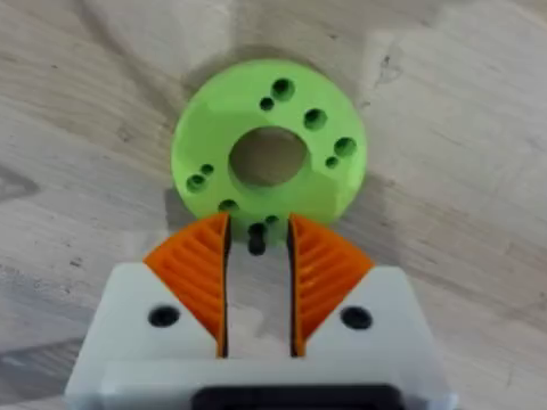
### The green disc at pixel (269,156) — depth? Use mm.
207 mm

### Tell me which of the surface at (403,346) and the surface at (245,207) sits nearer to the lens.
the surface at (403,346)

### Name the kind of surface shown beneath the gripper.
A pale, wood-grained surface

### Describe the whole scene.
A gripper with white mounts and ribbed orange fingers reaches in from the bottom of the view. Between and just beyond its fingertips is a bright green ring-shaped disc with a large central hole and several smaller holes around it. The surface below is pale and wood-grained, with some soft shadows.

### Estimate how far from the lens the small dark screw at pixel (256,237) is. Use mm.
212 mm

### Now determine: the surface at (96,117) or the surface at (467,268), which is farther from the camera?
the surface at (467,268)

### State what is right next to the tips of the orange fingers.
A green disc with holes

